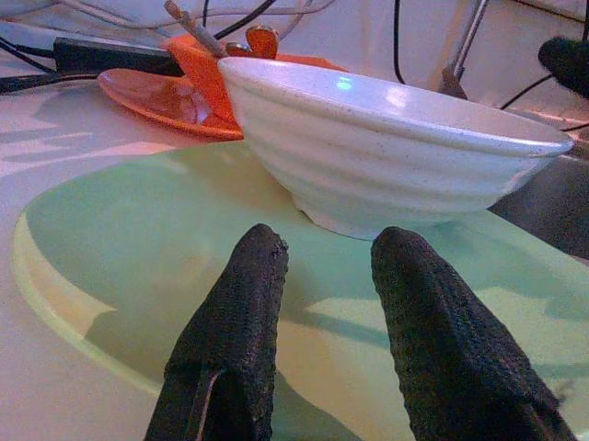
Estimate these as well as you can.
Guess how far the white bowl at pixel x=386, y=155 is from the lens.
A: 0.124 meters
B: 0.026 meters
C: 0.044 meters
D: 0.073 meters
A: 0.124 meters

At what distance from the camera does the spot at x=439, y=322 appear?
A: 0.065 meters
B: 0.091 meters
A: 0.065 meters

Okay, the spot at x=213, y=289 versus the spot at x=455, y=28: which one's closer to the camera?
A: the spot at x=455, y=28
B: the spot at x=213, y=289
B: the spot at x=213, y=289

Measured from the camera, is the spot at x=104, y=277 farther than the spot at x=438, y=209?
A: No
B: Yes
A: No

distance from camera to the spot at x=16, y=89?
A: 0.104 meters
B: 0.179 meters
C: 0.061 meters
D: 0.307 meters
D: 0.307 meters

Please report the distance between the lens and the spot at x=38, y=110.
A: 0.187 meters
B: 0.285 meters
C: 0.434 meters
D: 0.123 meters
B: 0.285 meters

